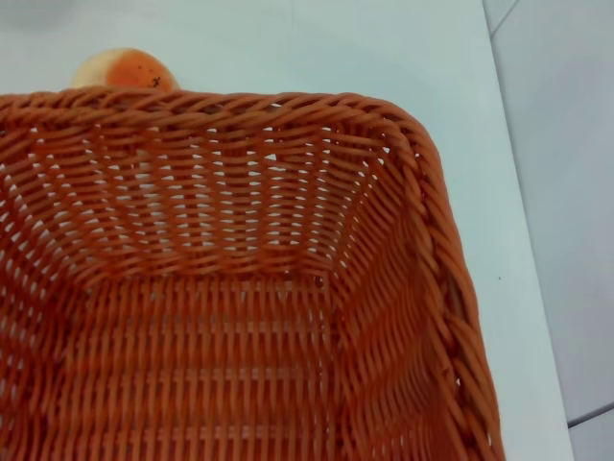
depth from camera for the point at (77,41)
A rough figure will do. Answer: 0.44 metres.
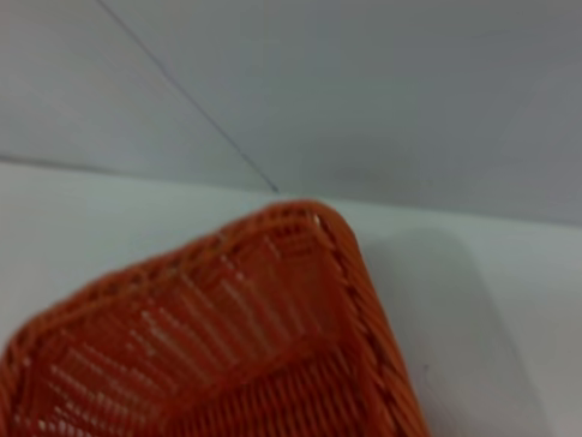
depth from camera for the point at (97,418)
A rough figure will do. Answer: 0.41 metres.
